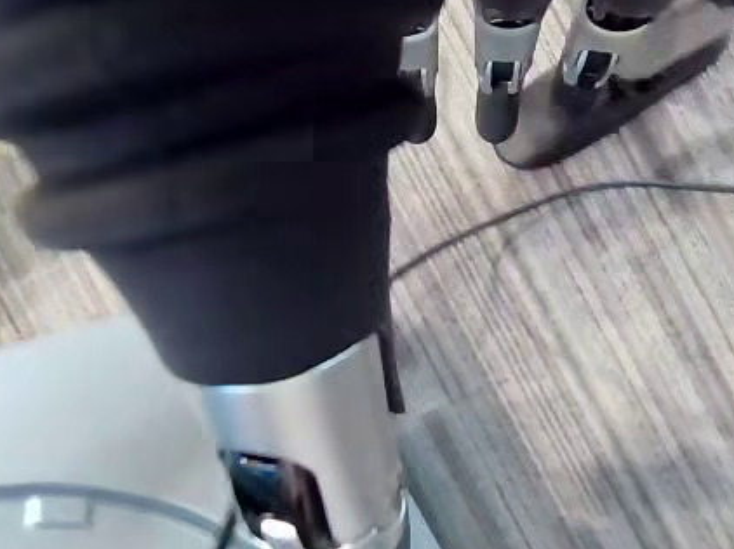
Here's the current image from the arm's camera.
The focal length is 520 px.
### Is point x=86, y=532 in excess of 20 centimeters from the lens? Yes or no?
yes

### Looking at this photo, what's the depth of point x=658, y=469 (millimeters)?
The depth is 429 millimeters.

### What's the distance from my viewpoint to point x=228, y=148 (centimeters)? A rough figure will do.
About 5 centimeters from the camera.

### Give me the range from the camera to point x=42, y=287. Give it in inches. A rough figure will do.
Approximately 28 inches.

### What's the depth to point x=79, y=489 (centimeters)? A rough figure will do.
The depth is 31 centimeters.

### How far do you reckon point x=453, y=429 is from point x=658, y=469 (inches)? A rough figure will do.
Somewhere around 7 inches.

